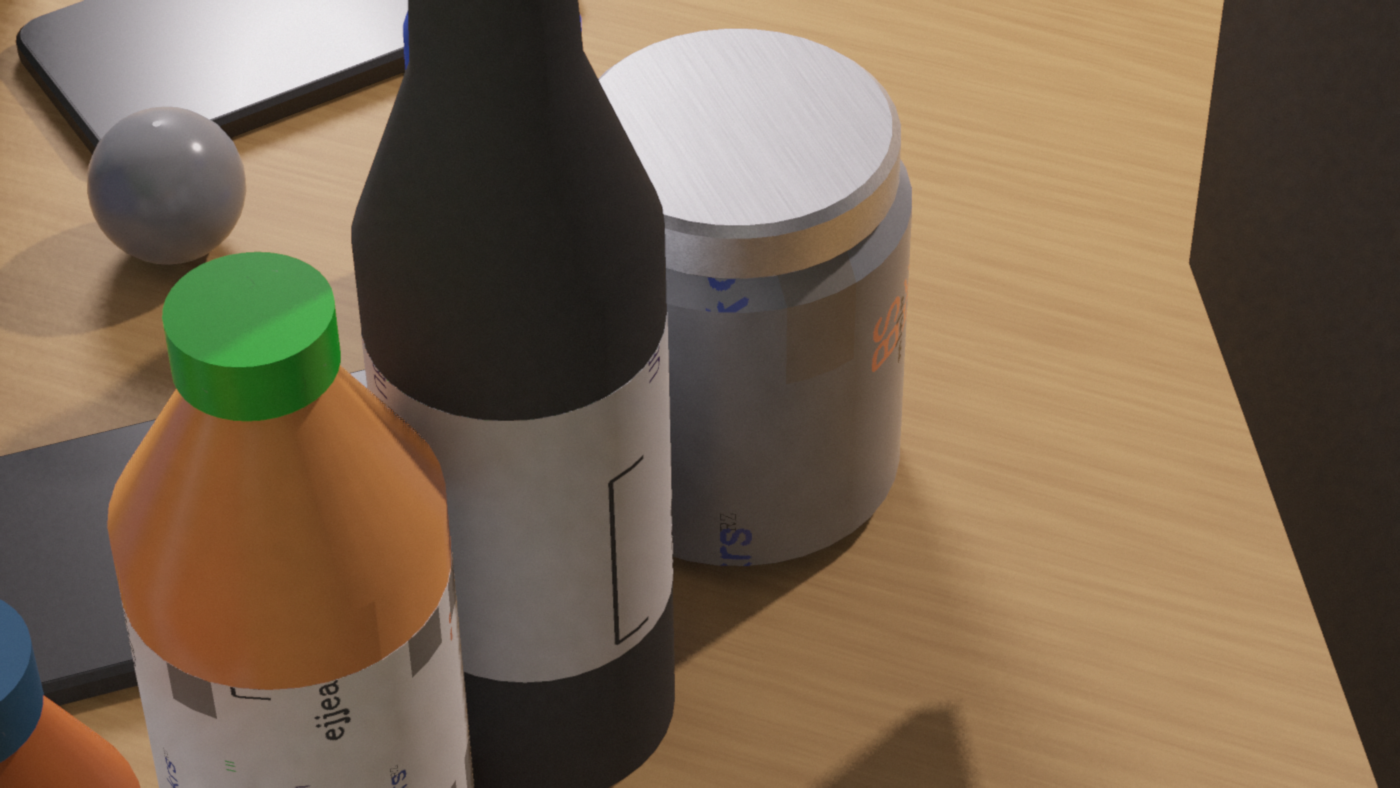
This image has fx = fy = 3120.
camera depth of the ball near (166, 185): 769 mm
pixel (433, 572) camera distance: 575 mm
lens-to-bottle near (286, 555) distance: 553 mm
3D dist the ball near (166, 185) to the bottle near (286, 555): 238 mm
more remote of pixel (210, 414) and the jar near (774, 285): the jar near (774, 285)
Distance (the jar near (774, 285), pixel (1009, 283)): 146 mm
depth of pixel (1009, 283): 789 mm
range to pixel (317, 556): 554 mm
